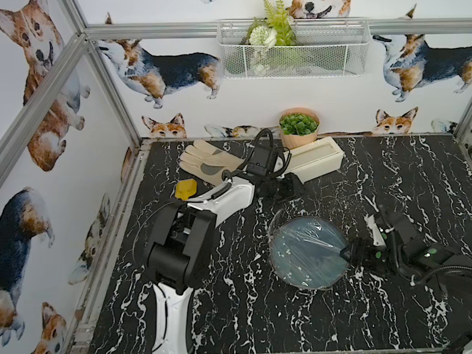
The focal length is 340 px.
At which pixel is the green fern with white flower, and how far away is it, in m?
(273, 28), 0.836 m
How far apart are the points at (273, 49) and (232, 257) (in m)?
0.568
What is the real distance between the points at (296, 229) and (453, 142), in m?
0.701
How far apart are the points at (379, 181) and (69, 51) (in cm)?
95.7
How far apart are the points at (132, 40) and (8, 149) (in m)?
0.477
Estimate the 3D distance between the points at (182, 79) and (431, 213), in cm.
87.8
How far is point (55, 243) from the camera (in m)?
0.809
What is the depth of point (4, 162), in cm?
64.0
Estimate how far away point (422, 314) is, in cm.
85.0
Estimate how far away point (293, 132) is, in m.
1.076
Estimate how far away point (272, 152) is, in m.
0.821
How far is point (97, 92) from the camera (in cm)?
104.1
